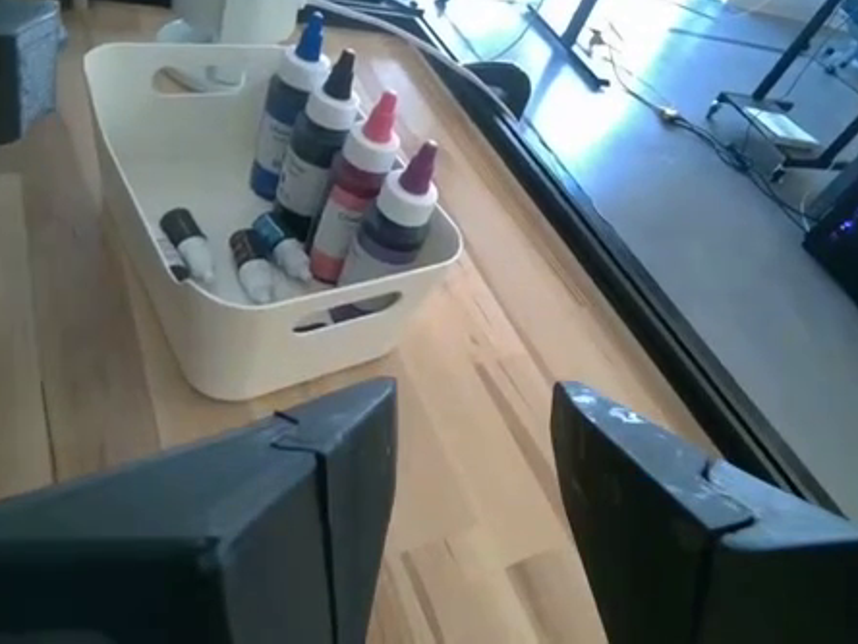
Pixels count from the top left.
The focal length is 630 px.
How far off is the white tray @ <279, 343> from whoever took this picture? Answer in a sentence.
It's 28.6 cm away.
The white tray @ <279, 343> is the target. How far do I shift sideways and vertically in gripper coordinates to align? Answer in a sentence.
You'd move 7.7 cm left and 6.4 cm down.
